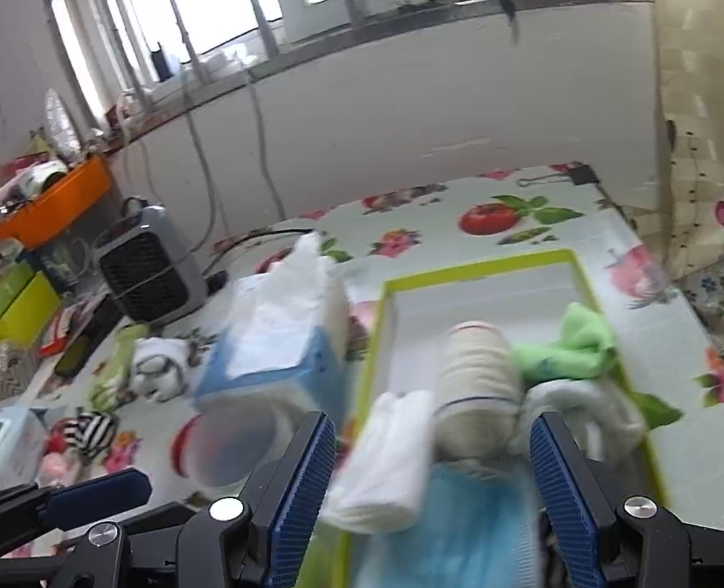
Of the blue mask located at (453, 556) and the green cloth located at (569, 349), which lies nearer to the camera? The blue mask.
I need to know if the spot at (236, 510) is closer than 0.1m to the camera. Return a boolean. True
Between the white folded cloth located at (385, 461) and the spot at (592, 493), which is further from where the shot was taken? The white folded cloth located at (385, 461).
